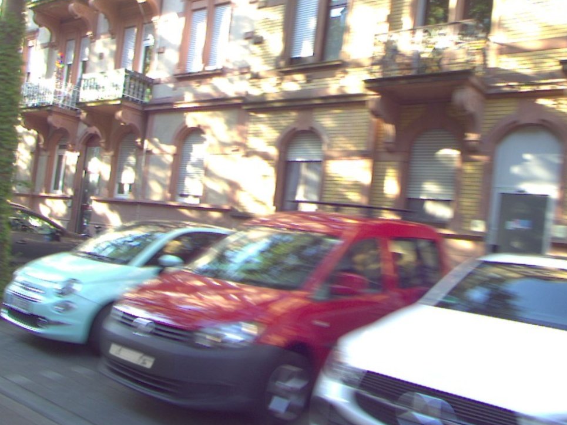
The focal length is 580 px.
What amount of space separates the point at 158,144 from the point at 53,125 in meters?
4.79

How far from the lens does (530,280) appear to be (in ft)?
14.2

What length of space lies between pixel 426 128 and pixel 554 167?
2697mm

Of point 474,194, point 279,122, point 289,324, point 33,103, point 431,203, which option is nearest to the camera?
point 289,324

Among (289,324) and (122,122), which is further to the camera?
(122,122)

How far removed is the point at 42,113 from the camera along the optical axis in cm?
2033

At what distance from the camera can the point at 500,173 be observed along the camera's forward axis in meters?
11.1

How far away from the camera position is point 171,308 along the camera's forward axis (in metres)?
4.60

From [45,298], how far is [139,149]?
40.8ft

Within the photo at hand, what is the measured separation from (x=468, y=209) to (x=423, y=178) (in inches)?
52.4

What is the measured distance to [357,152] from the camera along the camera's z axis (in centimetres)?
1289

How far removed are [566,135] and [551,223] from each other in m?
1.54

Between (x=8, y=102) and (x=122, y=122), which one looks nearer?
(x=8, y=102)

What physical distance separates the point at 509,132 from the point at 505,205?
1342mm

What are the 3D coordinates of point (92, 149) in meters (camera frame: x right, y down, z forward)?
(-6.74, -2.13, 20.86)

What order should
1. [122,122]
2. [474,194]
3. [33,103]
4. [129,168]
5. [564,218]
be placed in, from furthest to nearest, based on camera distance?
1. [33,103]
2. [129,168]
3. [122,122]
4. [474,194]
5. [564,218]

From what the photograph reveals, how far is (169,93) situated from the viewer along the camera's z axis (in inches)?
682

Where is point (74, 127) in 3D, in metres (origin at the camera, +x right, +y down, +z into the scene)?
(-7.18, -2.79, 20.36)

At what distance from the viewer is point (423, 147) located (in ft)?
40.4

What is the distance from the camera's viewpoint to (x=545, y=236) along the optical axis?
10.5 metres

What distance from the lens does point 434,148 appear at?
12.1 metres

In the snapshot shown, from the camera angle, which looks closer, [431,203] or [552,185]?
[552,185]

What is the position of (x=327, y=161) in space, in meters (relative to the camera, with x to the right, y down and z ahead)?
(1.02, -1.12, 13.36)
